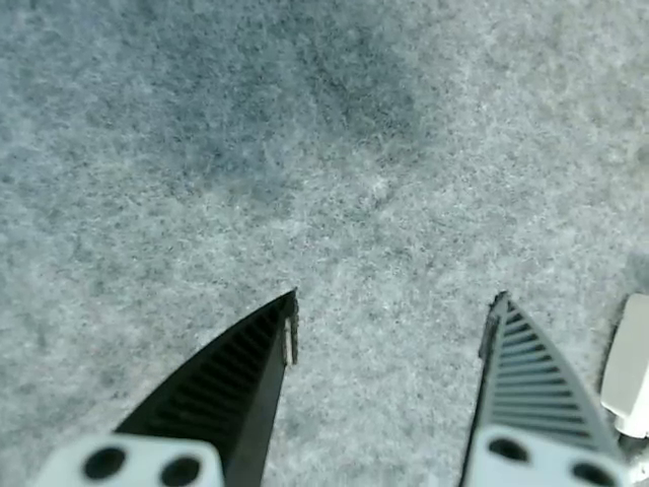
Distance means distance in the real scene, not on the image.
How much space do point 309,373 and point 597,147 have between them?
0.186 meters

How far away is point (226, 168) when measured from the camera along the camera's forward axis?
8.26 inches

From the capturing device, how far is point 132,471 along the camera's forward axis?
0.237ft

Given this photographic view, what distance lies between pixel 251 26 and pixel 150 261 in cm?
11.7

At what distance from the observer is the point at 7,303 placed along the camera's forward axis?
0.639 ft

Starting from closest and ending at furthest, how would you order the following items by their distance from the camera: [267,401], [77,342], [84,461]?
[84,461] → [267,401] → [77,342]

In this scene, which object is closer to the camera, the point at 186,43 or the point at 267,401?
the point at 267,401

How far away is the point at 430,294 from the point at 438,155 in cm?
6.9

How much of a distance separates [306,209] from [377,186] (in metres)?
0.037

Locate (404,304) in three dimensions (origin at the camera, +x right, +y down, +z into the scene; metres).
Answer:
(0.039, 0.029, 0.225)

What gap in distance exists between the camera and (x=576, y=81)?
23.4cm

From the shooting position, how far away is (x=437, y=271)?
0.228 metres

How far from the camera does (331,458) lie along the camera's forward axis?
0.219 meters

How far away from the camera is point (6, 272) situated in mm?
196

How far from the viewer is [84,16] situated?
8.05 inches

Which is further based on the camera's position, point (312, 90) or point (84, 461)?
point (312, 90)

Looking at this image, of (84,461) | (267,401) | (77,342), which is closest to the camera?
(84,461)

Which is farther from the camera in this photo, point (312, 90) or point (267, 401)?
point (312, 90)

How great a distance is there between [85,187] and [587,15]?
0.257 m

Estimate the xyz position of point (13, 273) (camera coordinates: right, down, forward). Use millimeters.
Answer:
(-133, 11, 196)

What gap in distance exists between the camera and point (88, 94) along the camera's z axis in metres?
0.203

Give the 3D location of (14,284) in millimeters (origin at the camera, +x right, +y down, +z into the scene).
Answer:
(-132, 16, 196)

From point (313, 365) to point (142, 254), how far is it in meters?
0.094
